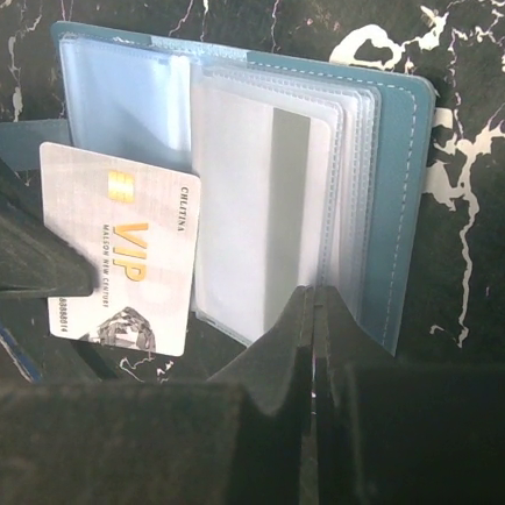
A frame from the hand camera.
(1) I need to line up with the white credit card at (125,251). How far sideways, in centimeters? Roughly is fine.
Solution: left by 7cm
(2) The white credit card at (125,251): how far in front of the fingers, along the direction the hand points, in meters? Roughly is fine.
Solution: approx. 0.03m
